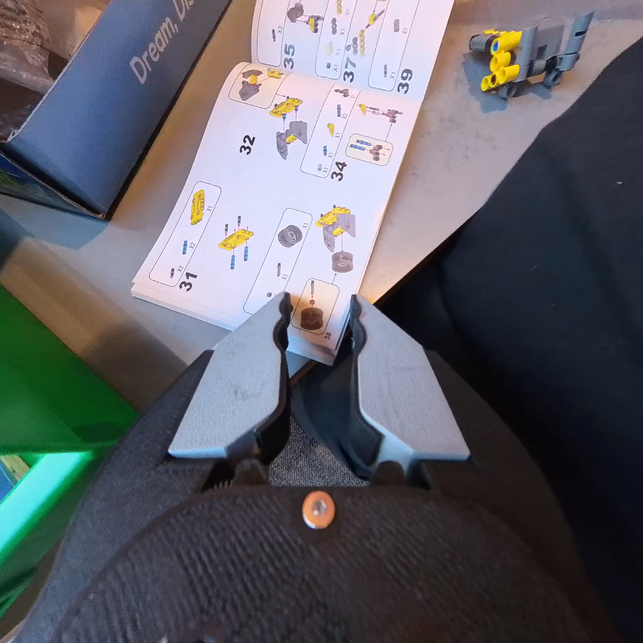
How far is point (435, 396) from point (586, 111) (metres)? About 0.148 metres apart.
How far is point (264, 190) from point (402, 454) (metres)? About 0.157 metres apart.
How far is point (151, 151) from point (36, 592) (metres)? About 0.254 metres apart.
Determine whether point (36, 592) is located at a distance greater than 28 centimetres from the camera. No
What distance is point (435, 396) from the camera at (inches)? It's roughly 3.0 inches from the lens.
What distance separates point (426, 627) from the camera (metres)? Estimated at 0.038 metres.
